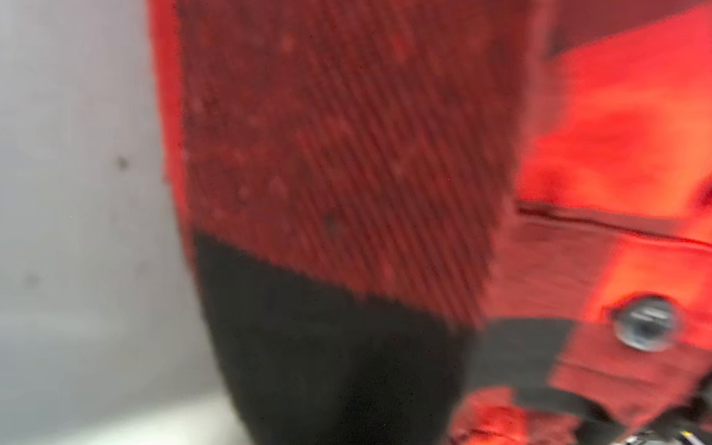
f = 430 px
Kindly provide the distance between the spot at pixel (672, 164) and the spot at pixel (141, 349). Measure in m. 0.105m
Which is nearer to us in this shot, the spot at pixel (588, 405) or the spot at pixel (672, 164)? the spot at pixel (672, 164)
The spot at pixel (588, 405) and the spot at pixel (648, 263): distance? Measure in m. 0.059m
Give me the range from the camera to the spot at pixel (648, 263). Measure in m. 0.096m
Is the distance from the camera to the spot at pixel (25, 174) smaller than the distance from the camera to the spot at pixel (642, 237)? yes
